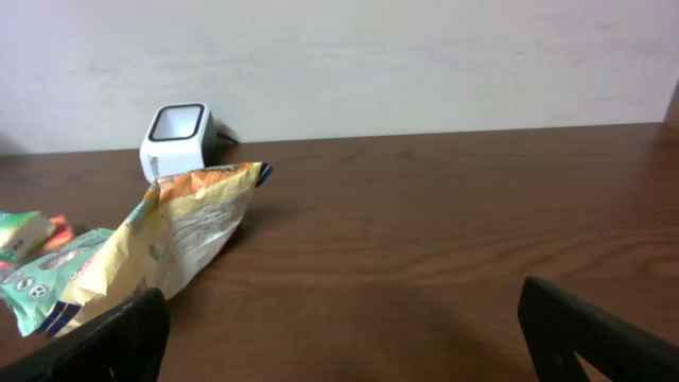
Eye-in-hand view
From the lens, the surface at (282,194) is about 46.4 centimeters away.
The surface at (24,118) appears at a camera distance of 59.3 centimeters.
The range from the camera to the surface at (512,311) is 28.6 centimeters.
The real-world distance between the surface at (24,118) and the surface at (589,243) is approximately 85.6 centimeters.
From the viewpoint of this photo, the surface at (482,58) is 53.6 centimeters away.
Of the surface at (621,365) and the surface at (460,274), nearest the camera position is the surface at (621,365).
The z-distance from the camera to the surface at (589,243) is 34.9 centimeters.
